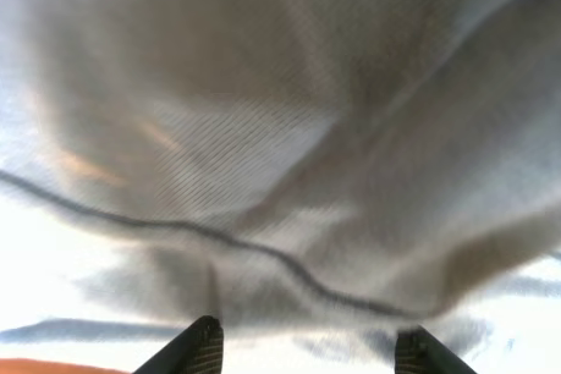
Would you say the gray garment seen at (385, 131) is left or right of the gripper?
right
As seen by the hand camera, should the hand move up or down to line up on the gray garment?
up
